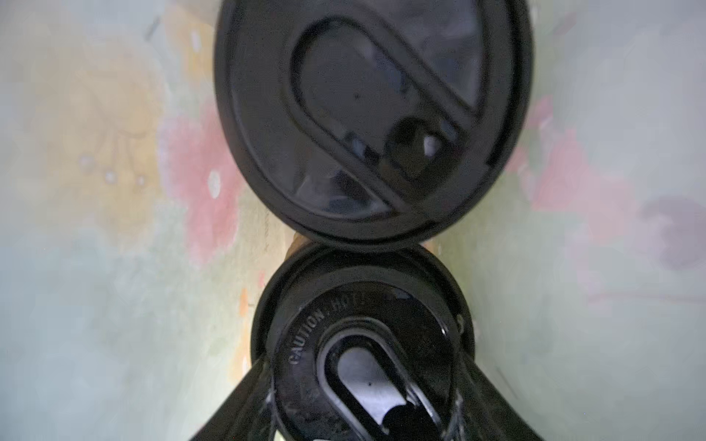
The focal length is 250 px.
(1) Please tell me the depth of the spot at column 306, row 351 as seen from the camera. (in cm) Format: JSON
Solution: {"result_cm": 8}
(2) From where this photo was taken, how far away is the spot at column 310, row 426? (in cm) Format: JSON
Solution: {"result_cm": 9}
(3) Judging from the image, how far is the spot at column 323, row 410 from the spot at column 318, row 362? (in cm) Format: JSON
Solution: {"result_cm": 2}
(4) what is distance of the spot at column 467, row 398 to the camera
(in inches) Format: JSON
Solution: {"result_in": 3}
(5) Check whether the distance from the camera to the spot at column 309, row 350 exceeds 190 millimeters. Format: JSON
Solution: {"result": false}
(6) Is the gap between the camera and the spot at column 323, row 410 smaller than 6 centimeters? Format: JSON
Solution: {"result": false}
